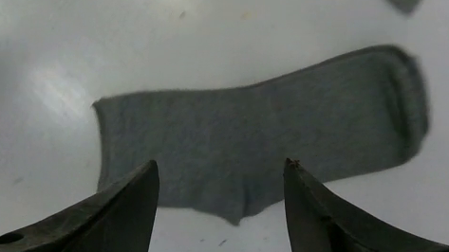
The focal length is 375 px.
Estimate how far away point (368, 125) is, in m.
0.283
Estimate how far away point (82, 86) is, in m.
0.259
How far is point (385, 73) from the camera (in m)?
0.268
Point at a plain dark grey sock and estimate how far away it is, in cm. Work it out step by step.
Pixel: (272, 136)
Edges: (99, 175), (429, 111)
Span in the image = √((429 - 99)² + (175 - 111)²) = 336 px
Actual span ≈ 24.1 cm
Distance = focal length × actual span / span in the image = 375 × 24.1 / 336 = 26.9 cm
